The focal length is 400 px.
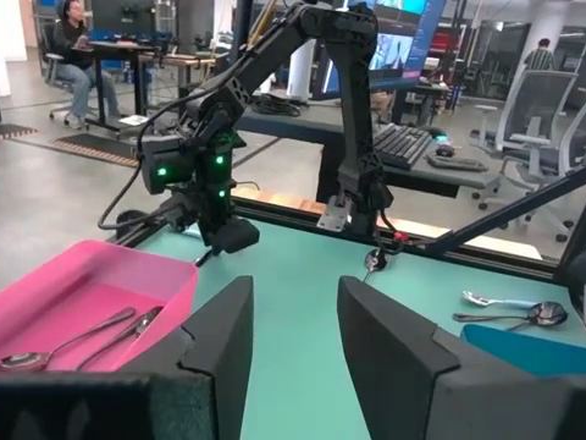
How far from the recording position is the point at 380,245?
0.768m

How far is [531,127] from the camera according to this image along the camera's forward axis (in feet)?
11.927

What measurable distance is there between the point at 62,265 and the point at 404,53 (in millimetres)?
1163

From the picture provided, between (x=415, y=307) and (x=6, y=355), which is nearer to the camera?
(x=6, y=355)

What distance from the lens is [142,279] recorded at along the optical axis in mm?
551

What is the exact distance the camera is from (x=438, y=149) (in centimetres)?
134.1

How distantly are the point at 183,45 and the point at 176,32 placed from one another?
0.175 m

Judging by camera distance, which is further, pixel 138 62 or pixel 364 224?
pixel 138 62

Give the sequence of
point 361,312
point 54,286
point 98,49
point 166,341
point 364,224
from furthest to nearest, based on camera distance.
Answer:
point 98,49 > point 364,224 > point 54,286 > point 361,312 > point 166,341

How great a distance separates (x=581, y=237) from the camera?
2.350 feet

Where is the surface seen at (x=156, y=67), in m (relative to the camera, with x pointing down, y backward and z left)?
(-1.878, -4.759, 1.686)

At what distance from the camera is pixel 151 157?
527 mm

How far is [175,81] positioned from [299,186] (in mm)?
2748

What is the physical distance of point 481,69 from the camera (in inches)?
188.70

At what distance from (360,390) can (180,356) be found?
46 mm

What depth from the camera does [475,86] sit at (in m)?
4.866

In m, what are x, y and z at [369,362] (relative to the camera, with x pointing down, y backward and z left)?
(0.030, -0.084, -0.016)
